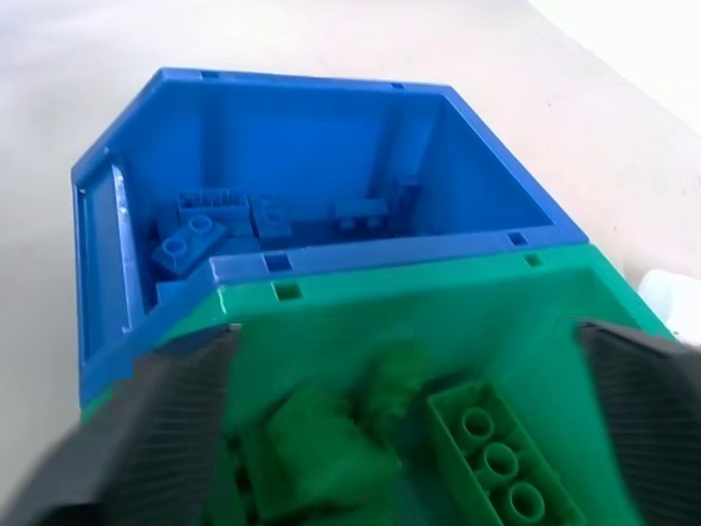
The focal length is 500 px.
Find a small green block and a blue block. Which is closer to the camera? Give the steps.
Small green block: pixel (517, 509), depth ≈ 17.3 cm
Blue block: pixel (196, 240), depth ≈ 20.2 cm
Comparison: 17.3 < 20.2
Answer: small green block
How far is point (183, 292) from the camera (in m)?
0.133
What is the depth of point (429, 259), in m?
0.159
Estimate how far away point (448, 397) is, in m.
0.191
